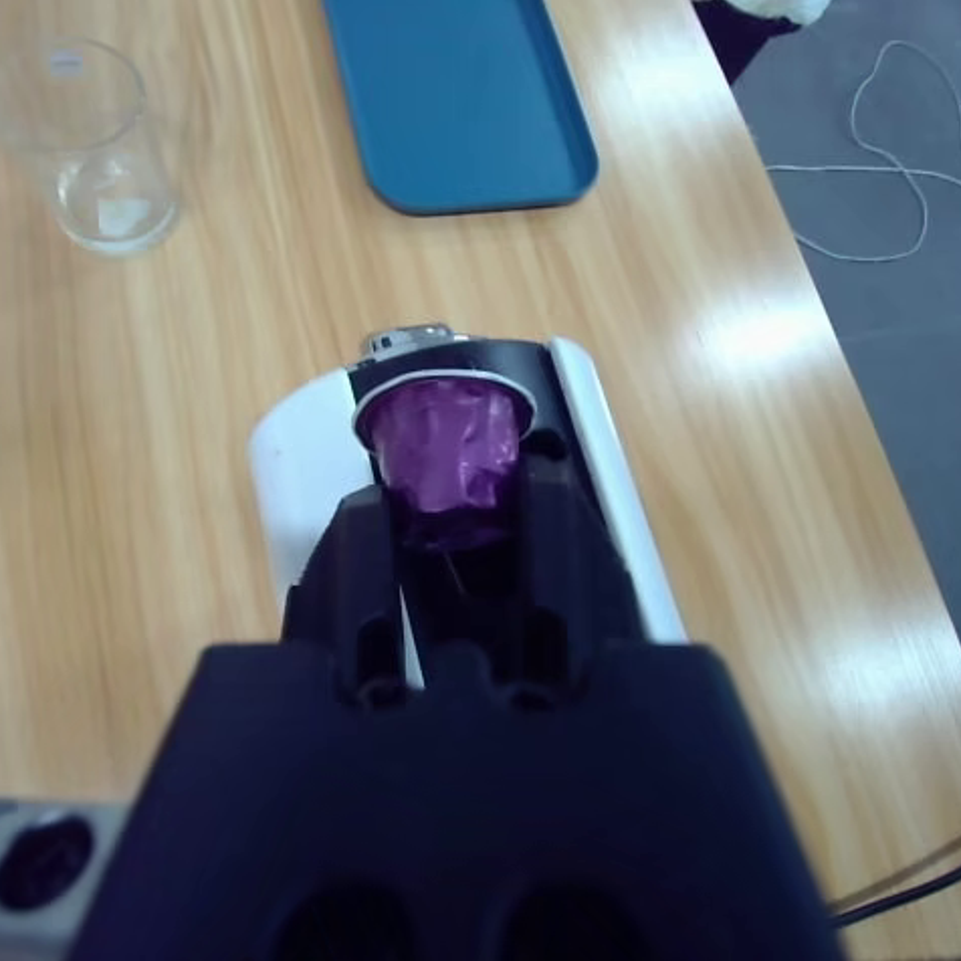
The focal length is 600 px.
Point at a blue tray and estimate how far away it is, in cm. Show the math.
Pixel: (467, 114)
Edges: (349, 105), (575, 89)
Size in pixels = √((575 - 349)² + (105 - 89)²) = 227 px
Real size ≈ 16.8 cm
Distance = focal length · real size / size in pixels = 600 · 16.8 / 227 = 44.4 cm
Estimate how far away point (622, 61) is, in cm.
47.1
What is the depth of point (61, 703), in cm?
29.5
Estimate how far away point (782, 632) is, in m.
0.379
